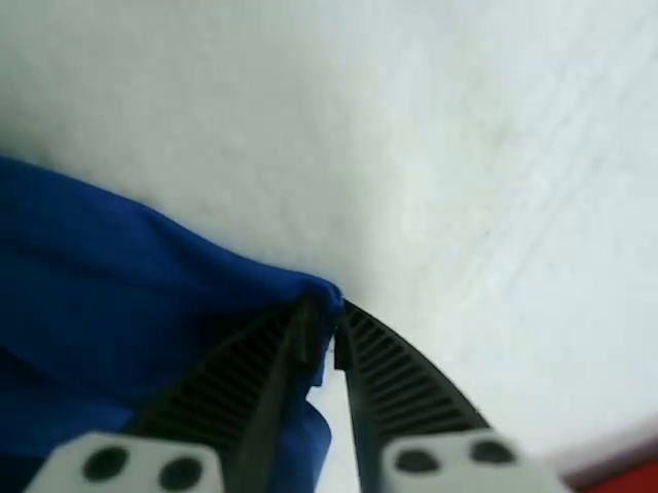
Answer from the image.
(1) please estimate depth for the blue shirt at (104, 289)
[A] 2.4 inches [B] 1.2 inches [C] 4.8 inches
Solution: [C]
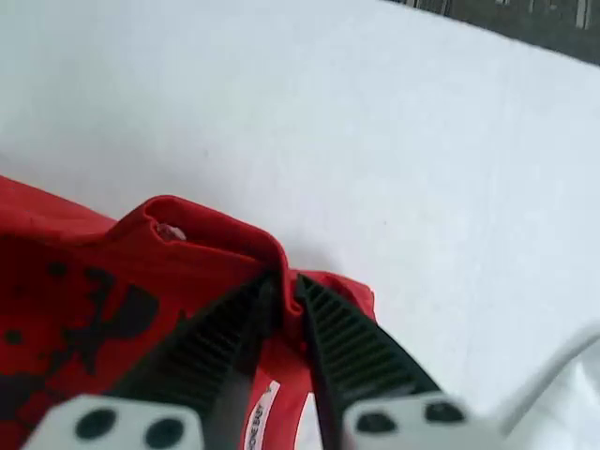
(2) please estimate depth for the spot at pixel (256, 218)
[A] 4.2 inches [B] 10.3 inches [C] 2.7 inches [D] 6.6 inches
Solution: [B]
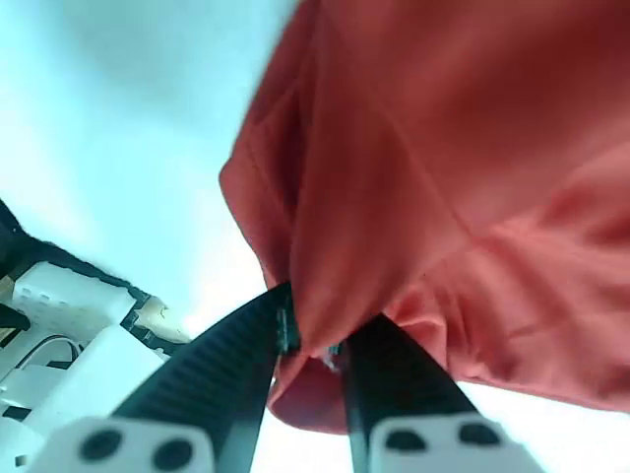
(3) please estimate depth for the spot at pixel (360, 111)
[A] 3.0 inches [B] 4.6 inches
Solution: [B]
